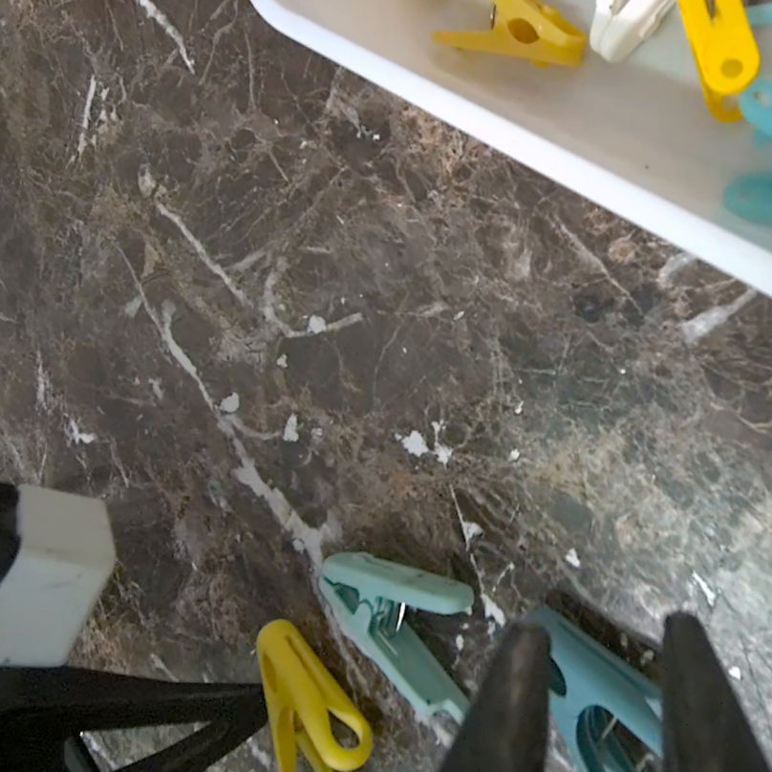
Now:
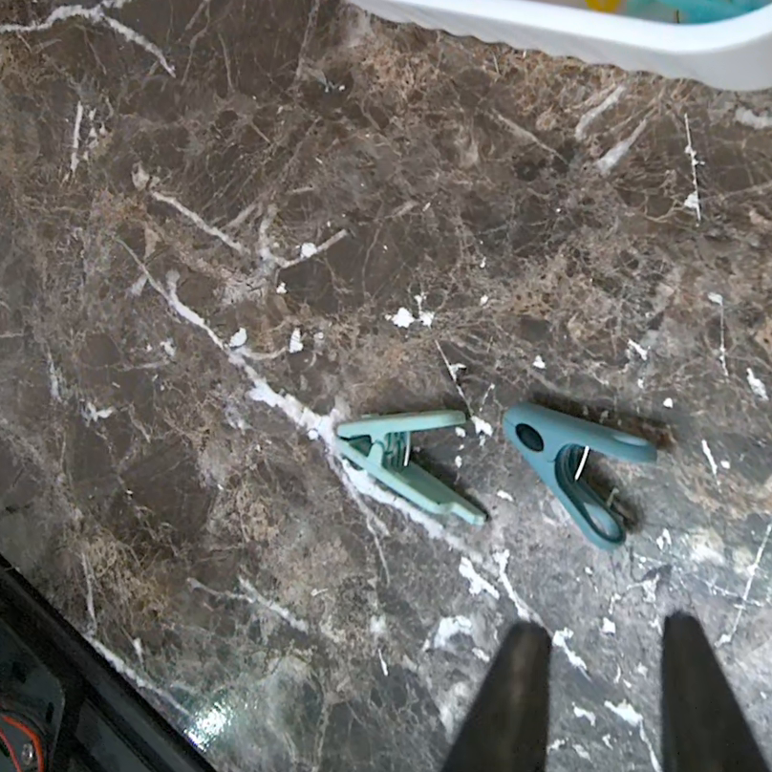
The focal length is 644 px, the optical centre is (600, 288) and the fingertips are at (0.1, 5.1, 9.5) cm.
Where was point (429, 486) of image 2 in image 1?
[421, 666]
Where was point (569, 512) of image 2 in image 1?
[583, 771]
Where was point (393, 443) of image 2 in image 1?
[384, 608]
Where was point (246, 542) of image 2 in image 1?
[214, 639]
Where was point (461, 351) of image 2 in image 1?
[480, 509]
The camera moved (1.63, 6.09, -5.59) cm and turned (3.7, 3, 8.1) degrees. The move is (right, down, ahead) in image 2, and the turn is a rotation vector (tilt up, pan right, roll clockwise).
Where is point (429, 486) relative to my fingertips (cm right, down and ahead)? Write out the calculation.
Match in image 1: (421, 666)
Lens distortion: small
Corrected for the turn = (421, 666) rotated by (-3.7, -3, -8.1) degrees = (437, 756)
Parallax in y = 756 - 486 = 270 px
Pixels from centre = 756 - 288 = 468 px
Depth = (focal length * move down - pixels from centre * move ahead) / parallax = (644 * 6.09 - 468 * (-5.59)) / 270 = (3921.96 - (-2616.12)) / 270 = 6538.08 / 270 = 24.2 cm
Right of the camera ≈ -6.4 cm
Down from the camera ≈ 7.0 cm
From the fingertips = (right, down, depth) - fingertips = (-6.4, 7.0, 24.2) - (0.1, 5.1, 9.5) = (-6.5, 1.9, 14.7) cm
Between the fingers? no
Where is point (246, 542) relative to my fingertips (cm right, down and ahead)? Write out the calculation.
Match in image 1: (214, 639)
Lens distortion: small
Corrected for the turn = (214, 639) rotated by (-3.7, -3, -8.1) degrees = (210, 766)
Parallax in y = 766 - 542 = 224 px
Pixels from centre = 766 - 288 = 478 px
Depth = (focal length * move down - pixels from centre * move ahead) / parallax = (644 * 6.09 - 478 * (-5.59)) / 224 = (3921.96 - (-2672.02)) / 224 = 6593.98 / 224 = 29.4 cm
Right of the camera ≈ -16.2 cm
Down from the camera ≈ 10.8 cm
From the fingertips = (right, down, depth) - fingertips = (-16.2, 10.8, 29.4) - (0.1, 5.1, 9.5) = (-16.3, 5.7, 19.9) cm
Between the fingers? no
